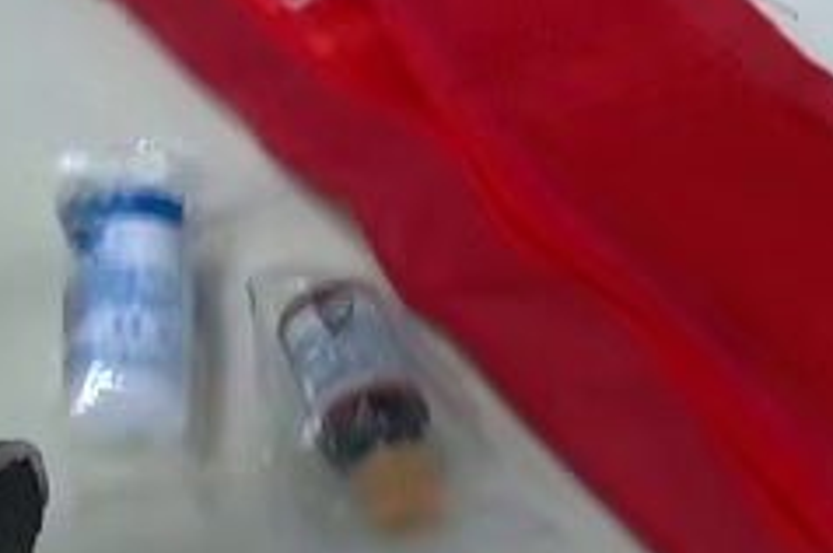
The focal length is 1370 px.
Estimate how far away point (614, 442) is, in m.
0.330
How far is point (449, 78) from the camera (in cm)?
39.7
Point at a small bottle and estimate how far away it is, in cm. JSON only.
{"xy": [355, 372], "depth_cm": 32.5}
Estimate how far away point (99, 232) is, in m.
0.340
